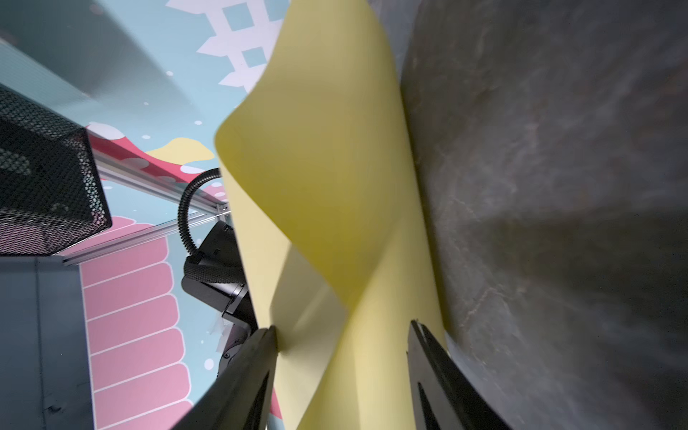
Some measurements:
Operator: Distance from point (205, 31) to point (425, 182) (millimetres)? Roughly is fine. Reply in plain English.
Robot: Somewhere around 350 millimetres.
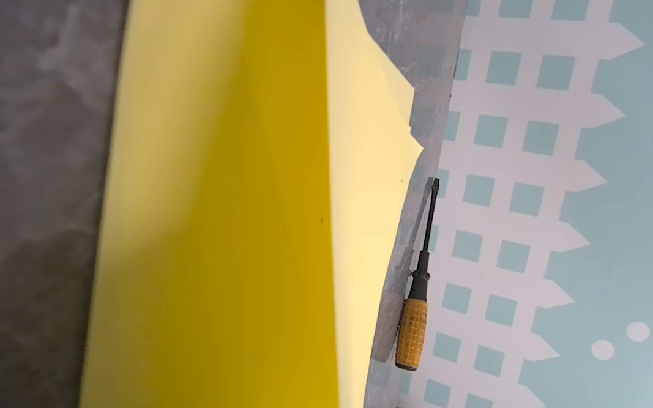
Operator: Distance from point (566, 17) to point (590, 337) (millimetres)? Roughly is fine. Reply in plain English.
Robot: Somewhere around 308 millimetres.
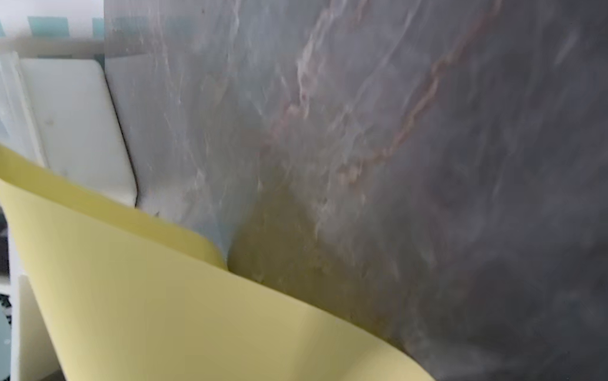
Operator: Distance from point (80, 35) to point (182, 102) (millimetres)? Roughly is fine. Reply in plain English.
Robot: Somewhere around 291 millimetres.
